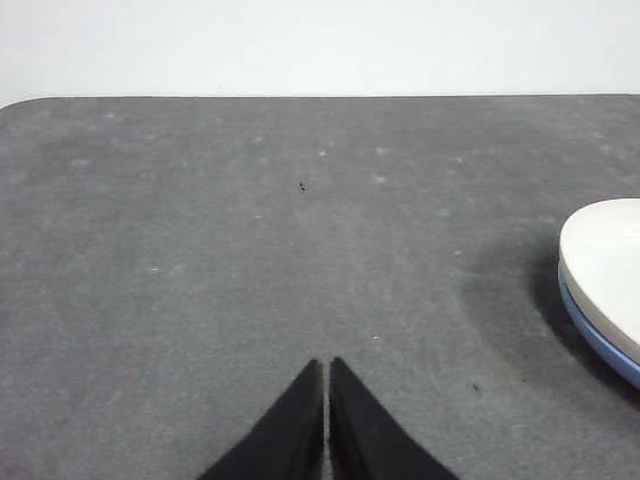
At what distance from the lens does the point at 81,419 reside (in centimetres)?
26.0

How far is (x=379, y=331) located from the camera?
320 mm

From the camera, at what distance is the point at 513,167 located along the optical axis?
537 mm

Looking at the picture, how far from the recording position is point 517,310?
1.113 ft

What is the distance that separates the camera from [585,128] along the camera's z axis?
64.3 cm

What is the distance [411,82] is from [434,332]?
493mm

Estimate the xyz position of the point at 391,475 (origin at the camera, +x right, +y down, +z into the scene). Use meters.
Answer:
(0.010, 0.034, 0.074)

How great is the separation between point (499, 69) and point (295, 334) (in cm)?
57.1

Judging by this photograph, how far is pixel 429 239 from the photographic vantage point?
414mm

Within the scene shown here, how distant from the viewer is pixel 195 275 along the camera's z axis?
1.200 feet

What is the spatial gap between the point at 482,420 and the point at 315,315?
0.385 feet

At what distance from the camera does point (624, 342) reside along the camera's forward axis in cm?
26.4

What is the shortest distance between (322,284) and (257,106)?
38.7 centimetres

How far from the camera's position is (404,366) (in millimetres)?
295

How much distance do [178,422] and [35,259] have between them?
7.63 inches

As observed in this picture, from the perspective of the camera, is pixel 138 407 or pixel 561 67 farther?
pixel 561 67

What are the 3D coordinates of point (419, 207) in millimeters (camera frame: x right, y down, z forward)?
(87, -29, 460)

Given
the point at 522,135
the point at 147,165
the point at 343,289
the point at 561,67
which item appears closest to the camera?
the point at 343,289

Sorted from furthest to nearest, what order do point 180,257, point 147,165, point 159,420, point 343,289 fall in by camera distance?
point 147,165, point 180,257, point 343,289, point 159,420

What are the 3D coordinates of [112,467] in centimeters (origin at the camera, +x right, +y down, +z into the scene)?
(-9.4, 10.3, 23.8)

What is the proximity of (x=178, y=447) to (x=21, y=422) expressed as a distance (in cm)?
8.0

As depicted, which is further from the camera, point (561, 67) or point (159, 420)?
point (561, 67)

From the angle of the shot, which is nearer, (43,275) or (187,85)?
(43,275)
